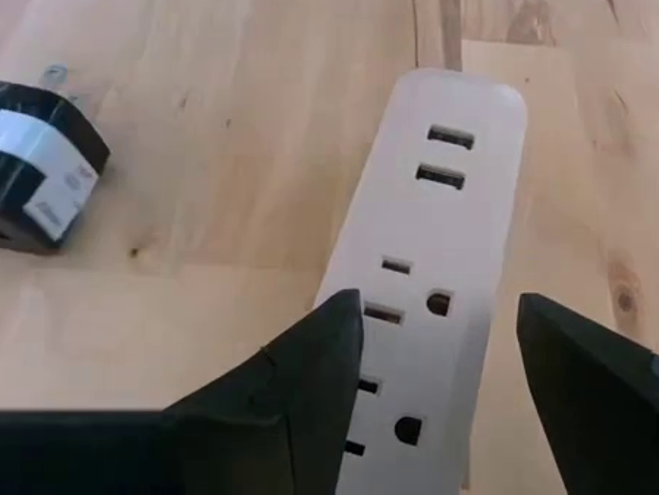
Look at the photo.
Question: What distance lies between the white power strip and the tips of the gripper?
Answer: 1.7 cm

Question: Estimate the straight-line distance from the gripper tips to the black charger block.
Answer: 13.5 cm

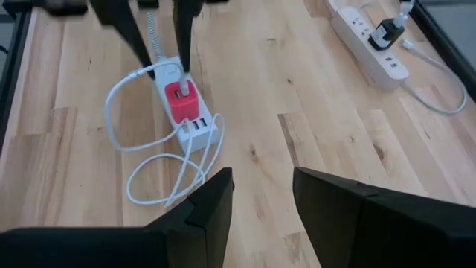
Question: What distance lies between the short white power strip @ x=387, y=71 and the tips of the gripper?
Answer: 37.9 cm

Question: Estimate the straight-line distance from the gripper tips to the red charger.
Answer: 18.7 cm

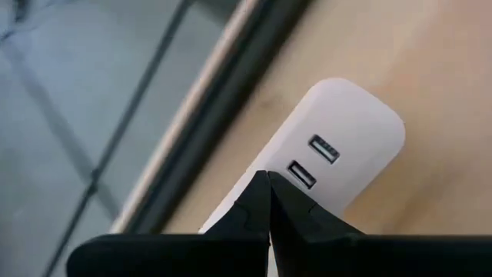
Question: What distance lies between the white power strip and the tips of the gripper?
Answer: 3.3 cm

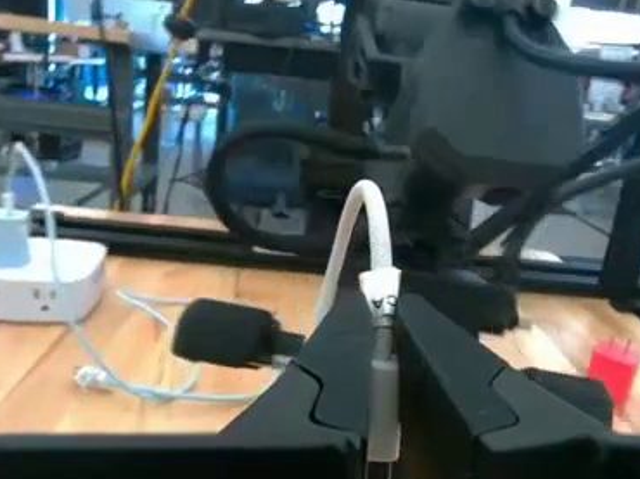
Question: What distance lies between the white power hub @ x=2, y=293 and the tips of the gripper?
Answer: 43.0 cm

